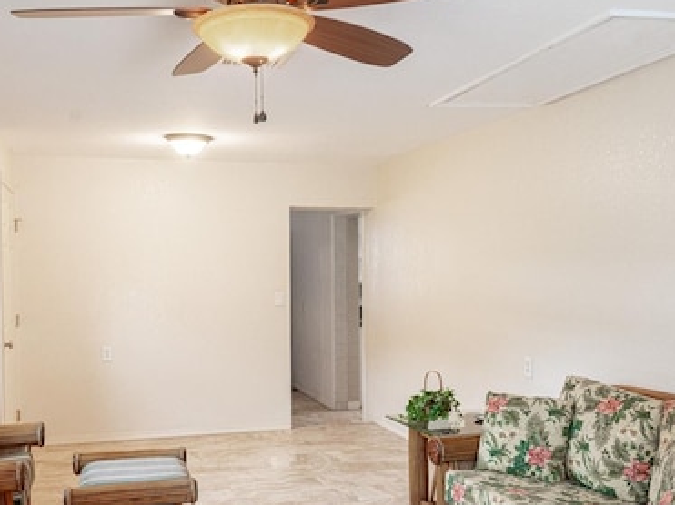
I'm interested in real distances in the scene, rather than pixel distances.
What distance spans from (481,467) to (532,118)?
7.09 ft

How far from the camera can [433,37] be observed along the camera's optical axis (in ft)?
10.8

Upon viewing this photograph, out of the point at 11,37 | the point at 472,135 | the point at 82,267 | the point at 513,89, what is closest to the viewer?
the point at 11,37

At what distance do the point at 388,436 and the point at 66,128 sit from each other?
11.9 feet

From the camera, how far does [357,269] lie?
817 cm

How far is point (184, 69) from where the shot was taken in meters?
2.96

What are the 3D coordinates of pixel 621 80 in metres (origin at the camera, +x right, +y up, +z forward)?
(1.41, 0.85, 3.90)

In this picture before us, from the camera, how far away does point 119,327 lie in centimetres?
650

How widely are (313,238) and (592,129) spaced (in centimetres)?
491

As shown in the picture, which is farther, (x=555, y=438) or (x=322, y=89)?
(x=322, y=89)

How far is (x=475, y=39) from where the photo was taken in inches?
131

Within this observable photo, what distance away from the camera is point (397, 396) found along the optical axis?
21.9ft

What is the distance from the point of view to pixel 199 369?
672 centimetres

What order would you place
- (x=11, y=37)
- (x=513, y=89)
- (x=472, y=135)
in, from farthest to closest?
(x=472, y=135) > (x=513, y=89) > (x=11, y=37)

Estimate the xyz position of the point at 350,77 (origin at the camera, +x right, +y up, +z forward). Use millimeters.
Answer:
(63, 874, 3934)

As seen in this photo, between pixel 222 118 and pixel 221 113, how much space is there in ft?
0.55

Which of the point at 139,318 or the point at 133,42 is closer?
the point at 133,42

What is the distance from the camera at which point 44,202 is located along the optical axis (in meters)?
6.31

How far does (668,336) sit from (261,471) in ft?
10.0

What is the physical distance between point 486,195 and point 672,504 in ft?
9.63

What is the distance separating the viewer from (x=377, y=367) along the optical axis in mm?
7156

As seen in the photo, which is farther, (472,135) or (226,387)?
(226,387)

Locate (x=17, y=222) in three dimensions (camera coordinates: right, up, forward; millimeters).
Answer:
(-2583, 236, 6220)
